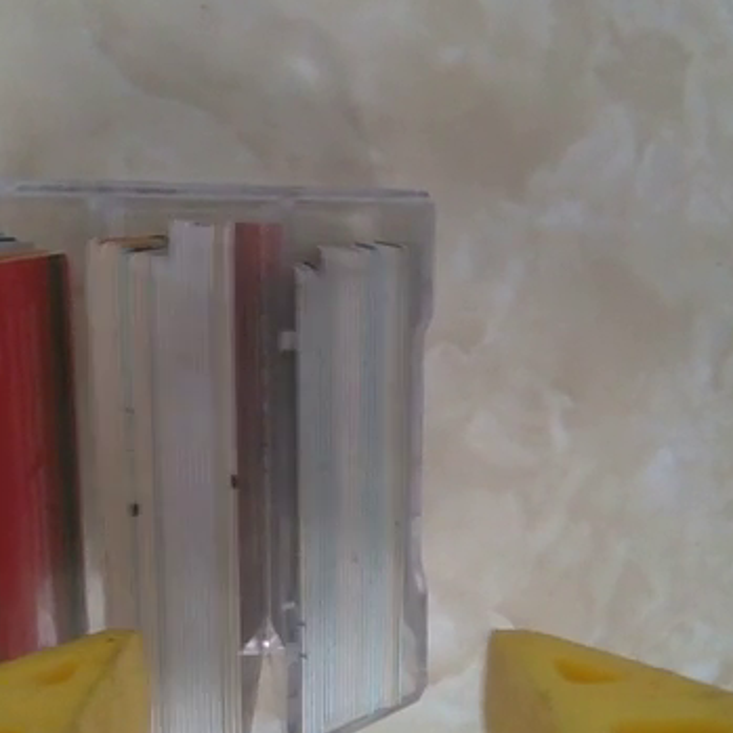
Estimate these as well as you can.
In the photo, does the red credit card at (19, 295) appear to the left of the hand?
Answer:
yes
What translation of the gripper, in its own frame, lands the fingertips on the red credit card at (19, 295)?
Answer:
left 3.3 cm; up 3.9 cm; forward 1.7 cm
